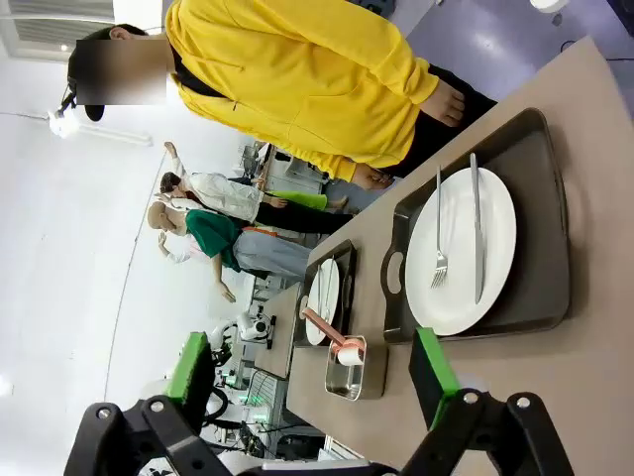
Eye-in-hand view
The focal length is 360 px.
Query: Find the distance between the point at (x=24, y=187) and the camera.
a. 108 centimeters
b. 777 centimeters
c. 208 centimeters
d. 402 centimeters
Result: d
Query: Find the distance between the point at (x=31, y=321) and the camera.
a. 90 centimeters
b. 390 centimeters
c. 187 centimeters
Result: b
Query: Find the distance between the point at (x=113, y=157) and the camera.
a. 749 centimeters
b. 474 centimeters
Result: b
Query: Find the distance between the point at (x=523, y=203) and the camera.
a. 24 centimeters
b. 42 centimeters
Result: b
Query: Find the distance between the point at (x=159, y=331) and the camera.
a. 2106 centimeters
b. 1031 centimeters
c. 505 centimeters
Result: c
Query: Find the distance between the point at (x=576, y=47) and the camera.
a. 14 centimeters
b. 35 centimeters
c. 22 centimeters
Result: b
